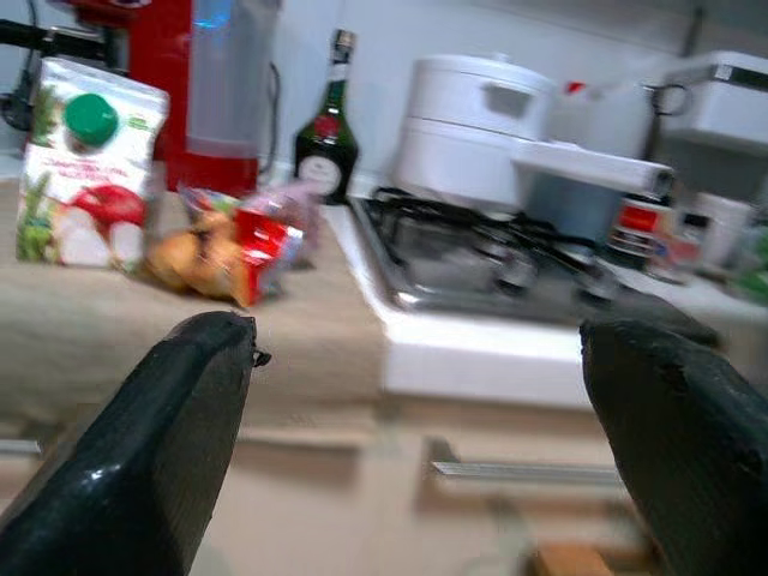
Can u tell how long the snack packet at (97,125) is
Answer: Looks like 119 mm.
In this picture, how far from the camera is the dark bottle at (327,144)?
Answer: That's 681 mm.
Guess how far the snack packet at (97,125) is from the lens.
Answer: About 288 mm from the camera.
The brown cloth at (76,327) is how far from the camera?
Answer: It's 258 mm away.
